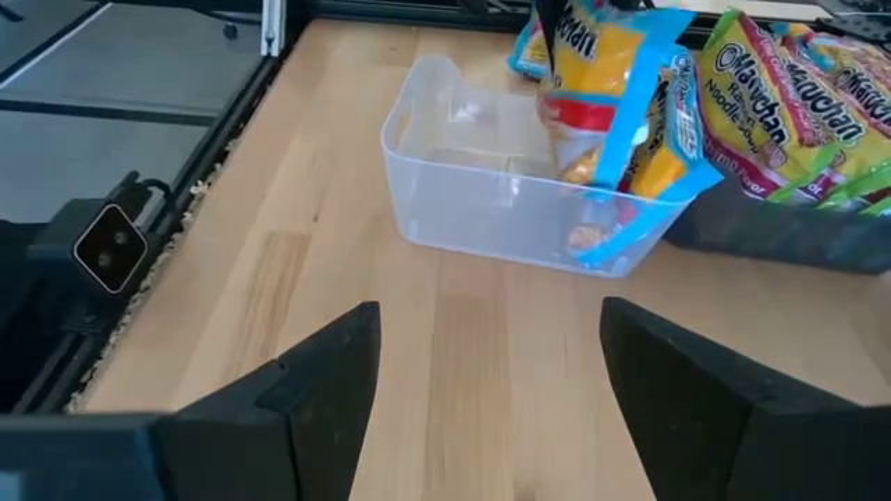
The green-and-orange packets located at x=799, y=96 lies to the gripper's right.
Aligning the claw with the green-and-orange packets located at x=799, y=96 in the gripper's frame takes 234 mm right and 46 mm up.
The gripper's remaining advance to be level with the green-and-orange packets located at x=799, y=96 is 231 mm.
